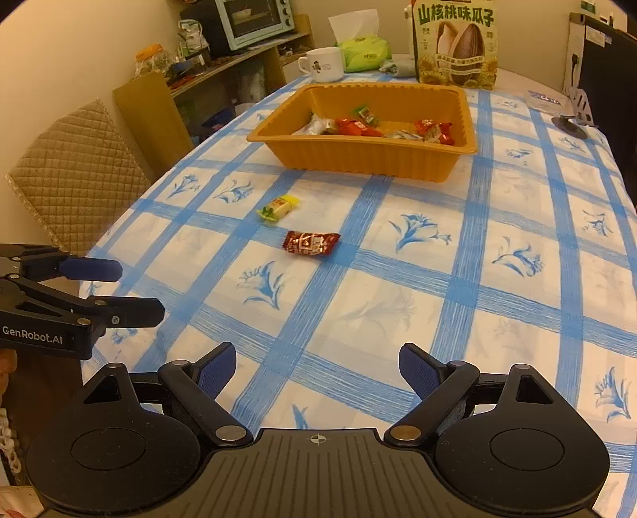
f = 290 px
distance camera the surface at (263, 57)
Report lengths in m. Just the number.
1.078
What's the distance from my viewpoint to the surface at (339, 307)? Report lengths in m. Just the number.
0.254
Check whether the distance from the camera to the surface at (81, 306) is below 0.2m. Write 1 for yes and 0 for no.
1
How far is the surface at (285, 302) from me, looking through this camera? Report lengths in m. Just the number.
0.267
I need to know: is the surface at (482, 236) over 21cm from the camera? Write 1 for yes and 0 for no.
1
